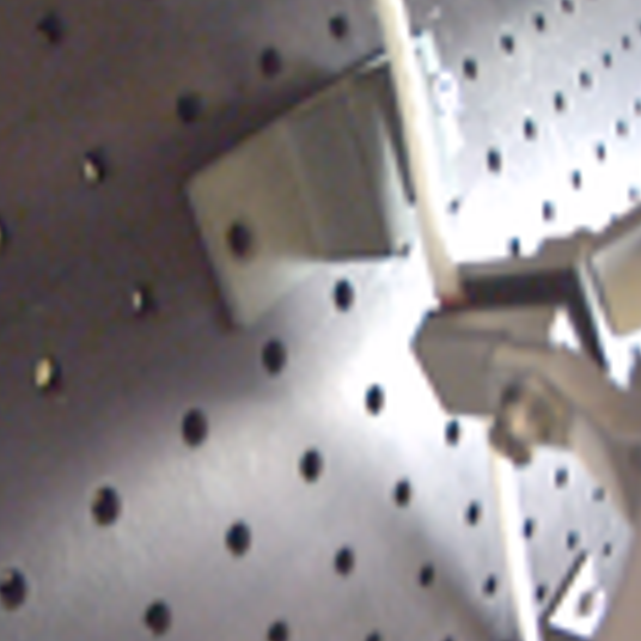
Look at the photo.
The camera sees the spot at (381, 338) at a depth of 178mm.
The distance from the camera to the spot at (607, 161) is 258mm.
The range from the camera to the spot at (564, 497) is 242mm.
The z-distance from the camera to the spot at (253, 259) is 149mm.
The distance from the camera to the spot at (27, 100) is 119mm.
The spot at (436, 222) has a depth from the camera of 135mm.
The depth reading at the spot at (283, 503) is 160mm.
